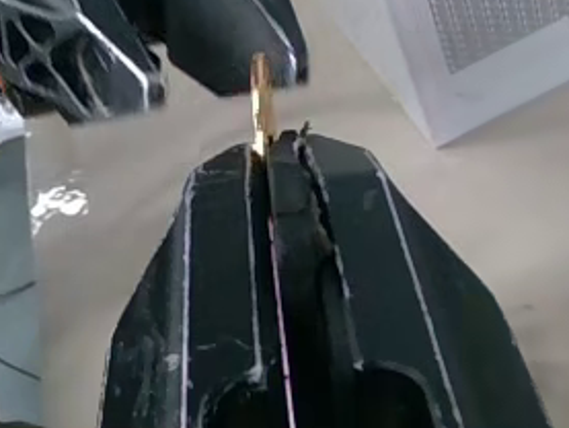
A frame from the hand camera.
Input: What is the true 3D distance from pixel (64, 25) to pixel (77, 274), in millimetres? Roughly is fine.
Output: About 256 mm
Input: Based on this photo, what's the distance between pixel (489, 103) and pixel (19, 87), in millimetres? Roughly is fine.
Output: About 230 mm
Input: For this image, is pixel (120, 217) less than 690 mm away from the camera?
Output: Yes
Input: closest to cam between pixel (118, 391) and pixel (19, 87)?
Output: Pixel (118, 391)
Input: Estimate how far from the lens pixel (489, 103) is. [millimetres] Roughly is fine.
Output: About 348 mm
